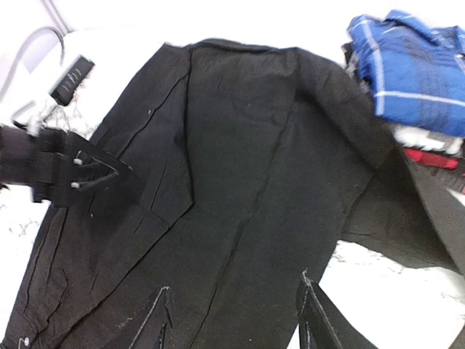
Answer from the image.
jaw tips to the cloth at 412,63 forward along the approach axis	12.7 centimetres
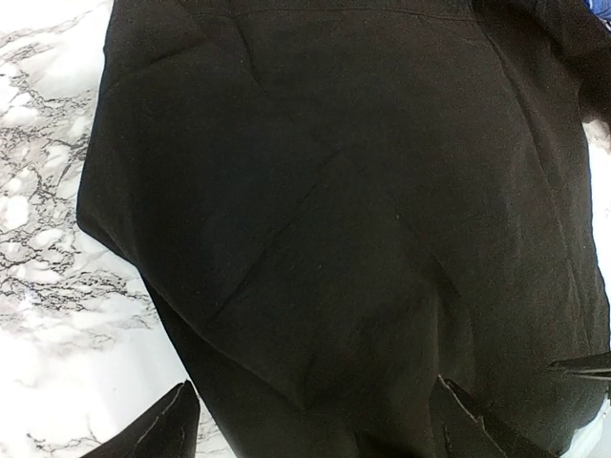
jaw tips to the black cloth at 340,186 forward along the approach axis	12.9 centimetres
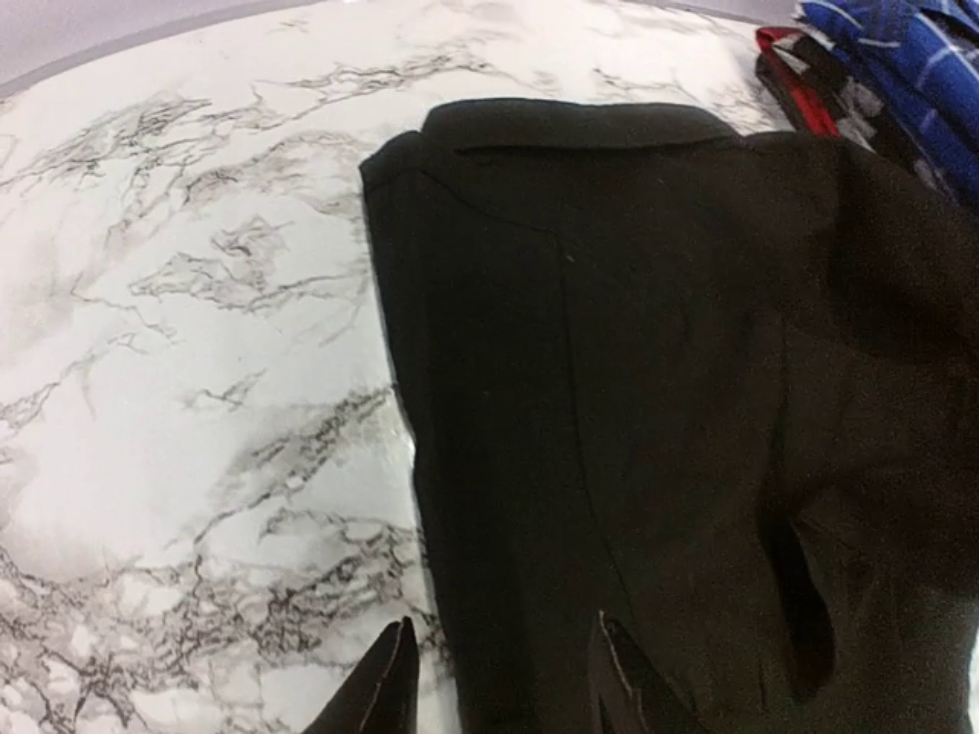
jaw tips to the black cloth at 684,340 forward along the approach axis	13.6 centimetres
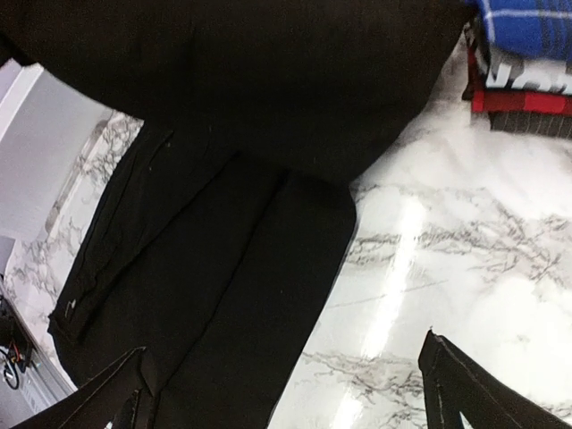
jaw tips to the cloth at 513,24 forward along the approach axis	10.4 centimetres
